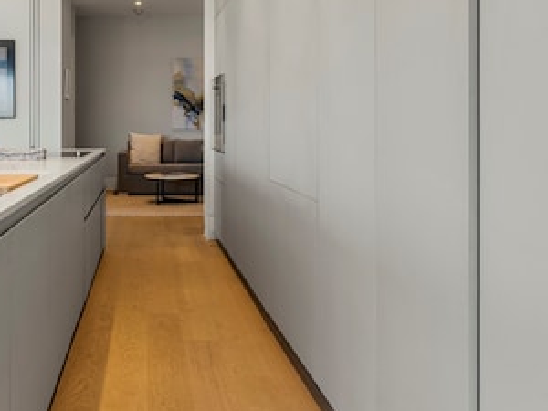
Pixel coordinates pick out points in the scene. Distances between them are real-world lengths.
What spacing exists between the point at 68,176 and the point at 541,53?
2059mm

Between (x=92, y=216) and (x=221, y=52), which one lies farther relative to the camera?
(x=221, y=52)

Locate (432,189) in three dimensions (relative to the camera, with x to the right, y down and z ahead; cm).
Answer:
(35, -4, 151)

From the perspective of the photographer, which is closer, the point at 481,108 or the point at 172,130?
the point at 481,108

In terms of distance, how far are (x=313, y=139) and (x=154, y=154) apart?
715 cm

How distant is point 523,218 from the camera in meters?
1.21

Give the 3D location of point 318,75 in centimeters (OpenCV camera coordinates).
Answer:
(16, -50, 238)

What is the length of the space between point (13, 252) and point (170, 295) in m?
2.44

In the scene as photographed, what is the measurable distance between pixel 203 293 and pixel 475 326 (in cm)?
278

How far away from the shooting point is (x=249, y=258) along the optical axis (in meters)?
3.97

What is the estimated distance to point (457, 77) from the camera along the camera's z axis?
54.0 inches

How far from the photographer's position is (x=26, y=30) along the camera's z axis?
262 inches

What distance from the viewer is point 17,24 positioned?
6.62 meters

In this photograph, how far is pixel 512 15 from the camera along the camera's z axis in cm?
120

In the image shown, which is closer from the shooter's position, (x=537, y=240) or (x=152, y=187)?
(x=537, y=240)

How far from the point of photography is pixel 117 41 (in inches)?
398

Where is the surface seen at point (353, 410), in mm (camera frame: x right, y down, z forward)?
(233, 640, 2124)

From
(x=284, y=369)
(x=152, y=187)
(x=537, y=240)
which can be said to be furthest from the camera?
(x=152, y=187)

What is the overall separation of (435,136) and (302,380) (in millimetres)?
1523

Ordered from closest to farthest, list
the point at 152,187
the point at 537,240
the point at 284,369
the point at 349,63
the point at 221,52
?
the point at 537,240, the point at 349,63, the point at 284,369, the point at 221,52, the point at 152,187

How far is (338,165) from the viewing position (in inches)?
85.5

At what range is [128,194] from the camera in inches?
376

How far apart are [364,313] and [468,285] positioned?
665 mm
